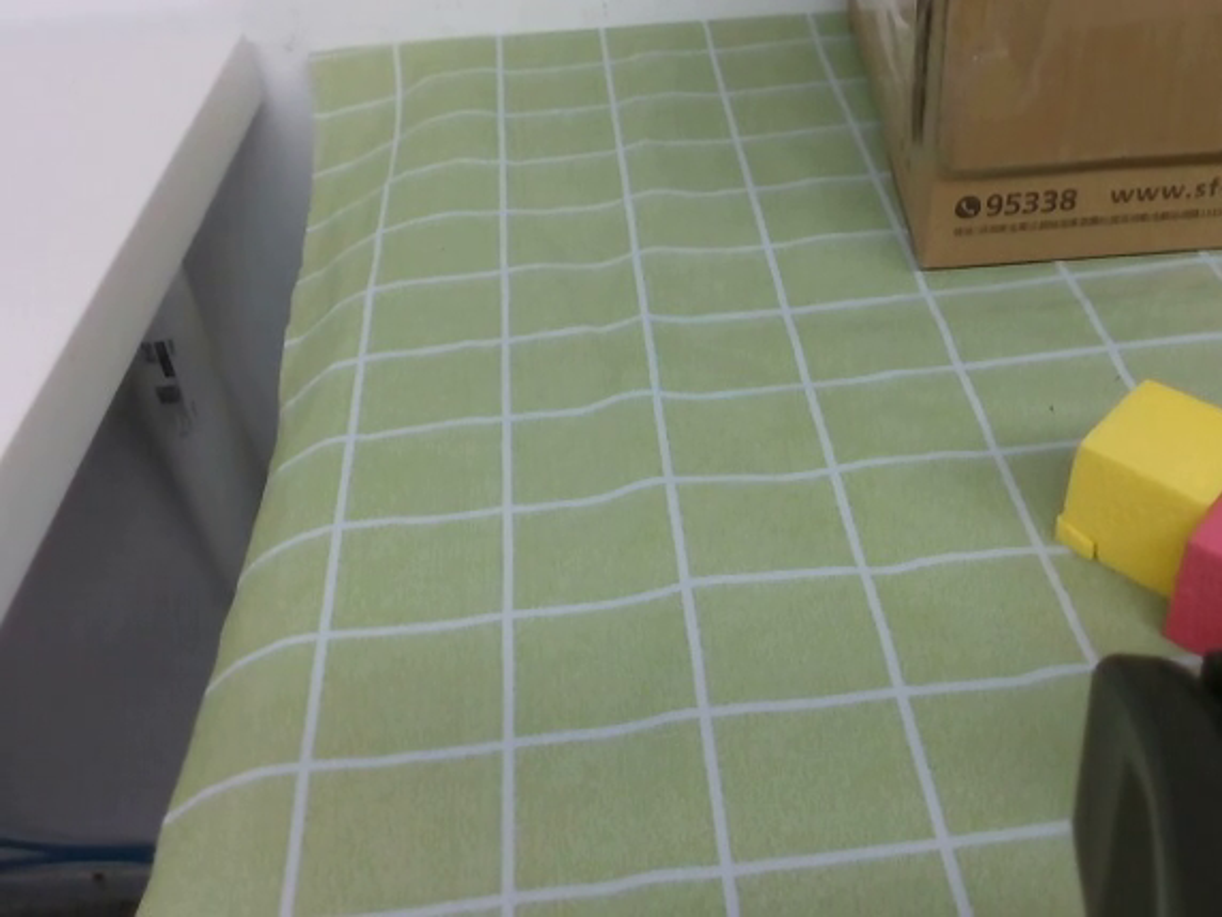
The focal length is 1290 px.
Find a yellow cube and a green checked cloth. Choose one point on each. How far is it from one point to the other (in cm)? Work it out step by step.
Yellow cube: at (1161, 458), depth: about 32.3 cm
Green checked cloth: at (663, 595), depth: about 34.1 cm
Gap in the image plane: about 13.0 cm
Depth gap = 34.1 - 32.3 = 1.8 cm
Total distance = sqrt(gap in the image plane^2 + depth gap^2) = sqrt(13.0^2 + 1.8^2) = 13.1 cm
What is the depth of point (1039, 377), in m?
0.403
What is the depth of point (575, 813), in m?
0.294
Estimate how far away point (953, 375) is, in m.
0.406
